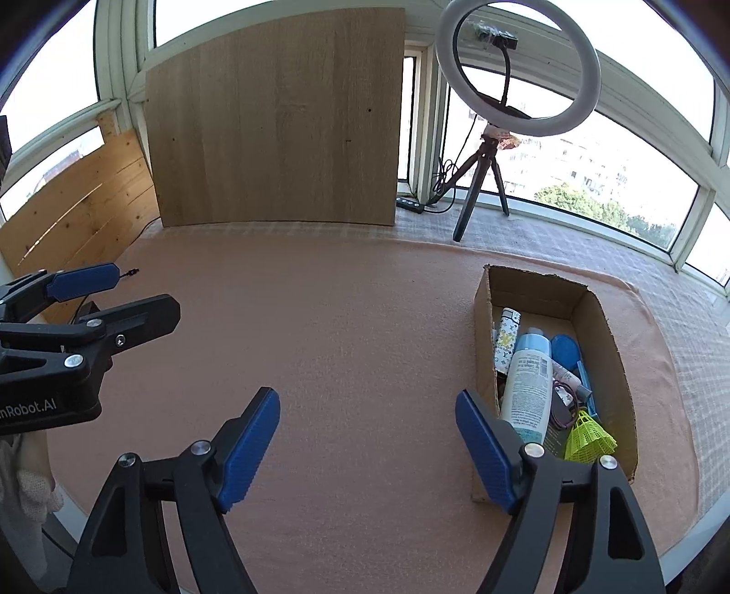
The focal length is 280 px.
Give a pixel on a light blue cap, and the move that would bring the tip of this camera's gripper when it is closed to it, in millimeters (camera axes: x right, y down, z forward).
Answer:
(534, 342), offset (172, -10, 124)

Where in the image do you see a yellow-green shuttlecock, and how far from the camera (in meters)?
(586,432), 0.186 meters

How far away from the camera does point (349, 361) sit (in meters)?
0.305

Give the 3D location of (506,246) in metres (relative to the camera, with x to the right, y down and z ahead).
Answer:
(0.257, -0.130, 0.460)

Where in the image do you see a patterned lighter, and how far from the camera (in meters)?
(505, 338), 0.272 meters

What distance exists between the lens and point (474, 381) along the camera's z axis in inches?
11.28

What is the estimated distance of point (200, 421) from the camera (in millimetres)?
251

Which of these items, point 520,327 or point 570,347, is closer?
point 570,347

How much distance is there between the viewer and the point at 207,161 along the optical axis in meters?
0.434

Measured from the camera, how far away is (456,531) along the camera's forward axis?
186 millimetres

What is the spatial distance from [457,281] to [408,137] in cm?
34.0

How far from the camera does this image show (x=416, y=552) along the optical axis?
0.575 ft

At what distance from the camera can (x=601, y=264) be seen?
0.446 m

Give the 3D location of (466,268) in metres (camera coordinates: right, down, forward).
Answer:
(0.153, -0.075, 0.408)

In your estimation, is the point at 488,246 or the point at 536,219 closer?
the point at 488,246

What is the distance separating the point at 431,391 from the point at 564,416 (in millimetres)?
145

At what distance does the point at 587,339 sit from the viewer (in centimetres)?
28.5

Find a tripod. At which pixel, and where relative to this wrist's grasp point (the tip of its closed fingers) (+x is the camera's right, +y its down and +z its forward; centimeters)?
(477, 181), offset (18.9, -26.8, 28.5)

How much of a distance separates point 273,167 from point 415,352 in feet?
1.317

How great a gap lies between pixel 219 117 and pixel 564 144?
28.68 inches

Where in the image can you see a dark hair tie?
(564, 405)

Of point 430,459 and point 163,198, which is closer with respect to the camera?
point 430,459

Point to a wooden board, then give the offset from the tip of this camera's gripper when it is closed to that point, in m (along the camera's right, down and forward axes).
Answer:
(278, 119), offset (-0.152, -0.377, 0.252)
